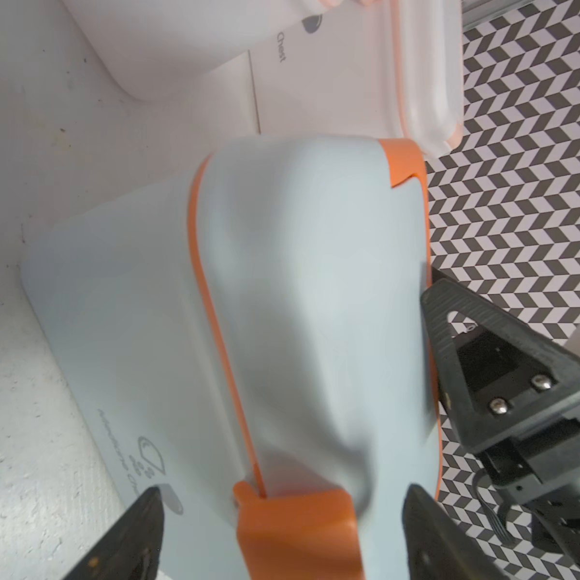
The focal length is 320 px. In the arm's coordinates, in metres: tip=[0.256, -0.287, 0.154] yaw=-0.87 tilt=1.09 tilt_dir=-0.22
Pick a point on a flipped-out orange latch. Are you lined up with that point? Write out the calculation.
Flipped-out orange latch: at (296, 532)
Going straight down, the gripper lands at: (264, 491)
Gap right in the picture: about -0.004 m
Gap up in the picture: about -0.005 m
Picture right, in the arm's axes = (cos(yaw), sin(yaw)) = (cos(-0.87), sin(-0.87)) = (0.645, -0.764)
Picture up, in the arm's axes = (-sin(yaw), cos(yaw)) = (0.764, 0.645)
Move = gap right * picture right + gap up * picture up = -0.004 * (0.645, -0.764) + (-0.005) * (0.764, 0.645) = (-0.006, 0.000) m
Goal = tip + move = (0.256, -0.287) + (-0.006, 0.000) = (0.250, -0.287) m
Length of the move = sqrt((-0.006)^2 + 0.000^2) = 0.006 m
Lined up (within 0.02 m)? 0.006 < 0.02, so yes
